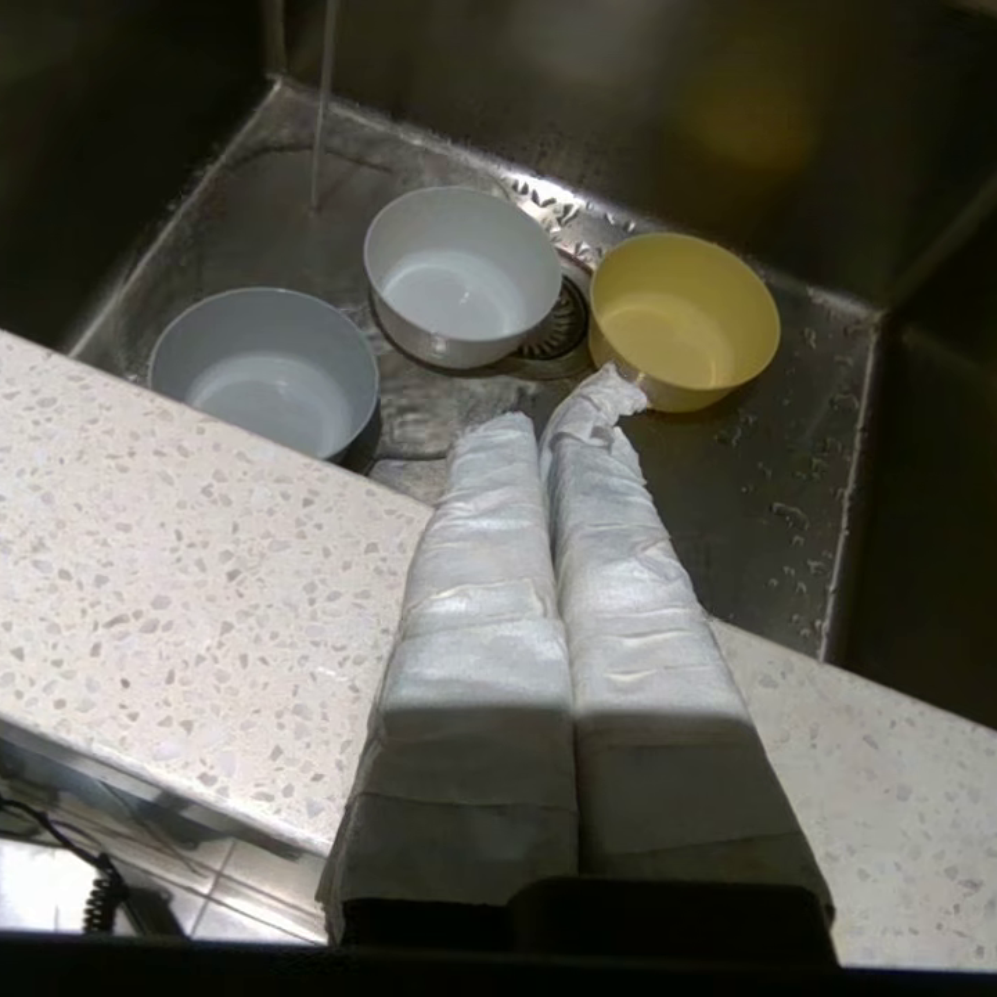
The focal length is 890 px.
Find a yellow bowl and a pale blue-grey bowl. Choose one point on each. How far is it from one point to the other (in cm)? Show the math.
Yellow bowl: pixel (683, 321), depth ≈ 57.8 cm
Pale blue-grey bowl: pixel (266, 366), depth ≈ 52.9 cm
Gap across the image ≈ 26.2 cm
Depth gap = 57.8 - 52.9 = 4.9 cm
Distance = √(gap across the image² + depth gap²) = √(26.2² + 4.9²) = 26.7 cm
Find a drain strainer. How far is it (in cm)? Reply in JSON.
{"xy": [560, 321], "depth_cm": 58.8}
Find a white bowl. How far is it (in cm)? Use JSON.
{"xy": [461, 273], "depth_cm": 57.8}
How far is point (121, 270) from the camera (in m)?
0.56
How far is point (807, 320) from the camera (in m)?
0.61
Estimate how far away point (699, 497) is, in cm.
53.2
